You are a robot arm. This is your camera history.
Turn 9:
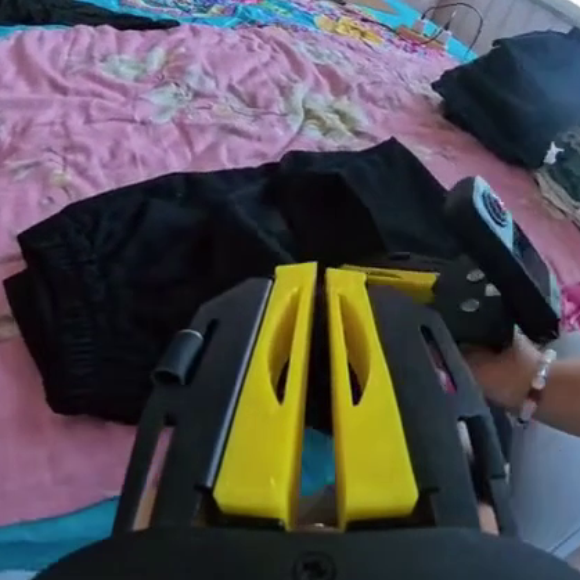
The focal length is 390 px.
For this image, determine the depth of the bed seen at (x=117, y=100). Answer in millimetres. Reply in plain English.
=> 571 millimetres or so.
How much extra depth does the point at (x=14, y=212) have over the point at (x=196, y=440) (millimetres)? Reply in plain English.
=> The point at (x=14, y=212) sits 322 millimetres further back.
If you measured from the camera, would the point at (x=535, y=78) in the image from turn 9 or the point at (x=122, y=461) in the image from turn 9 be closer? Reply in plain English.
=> The point at (x=122, y=461) in the image from turn 9, by the look of it.
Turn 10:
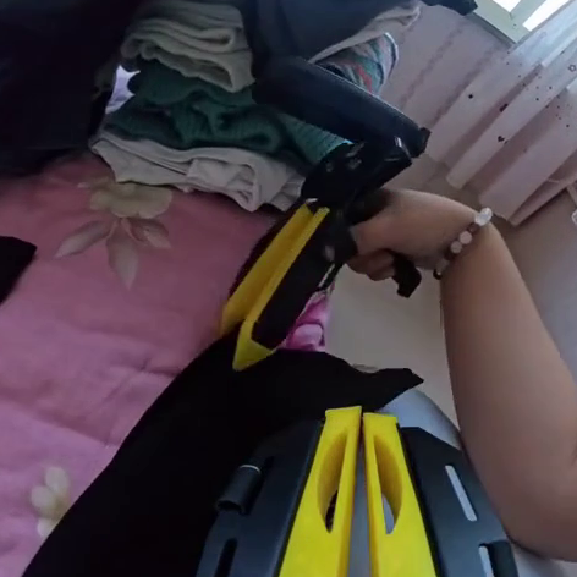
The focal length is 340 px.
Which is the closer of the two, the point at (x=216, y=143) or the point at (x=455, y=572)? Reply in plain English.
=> That would be the point at (x=455, y=572).
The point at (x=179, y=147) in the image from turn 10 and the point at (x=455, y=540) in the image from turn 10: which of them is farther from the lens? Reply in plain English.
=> The point at (x=179, y=147) in the image from turn 10, I'd say.
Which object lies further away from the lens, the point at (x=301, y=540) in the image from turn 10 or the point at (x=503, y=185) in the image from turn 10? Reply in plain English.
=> The point at (x=503, y=185) in the image from turn 10 is farther.
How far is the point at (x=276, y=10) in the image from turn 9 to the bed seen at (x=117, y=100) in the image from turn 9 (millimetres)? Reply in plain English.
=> About 794 millimetres apart.
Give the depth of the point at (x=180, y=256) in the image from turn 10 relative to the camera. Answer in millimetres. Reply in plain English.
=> Depth: 342 millimetres.
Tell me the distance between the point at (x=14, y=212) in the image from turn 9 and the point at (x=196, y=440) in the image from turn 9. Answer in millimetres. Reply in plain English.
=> About 460 millimetres, straight-line.
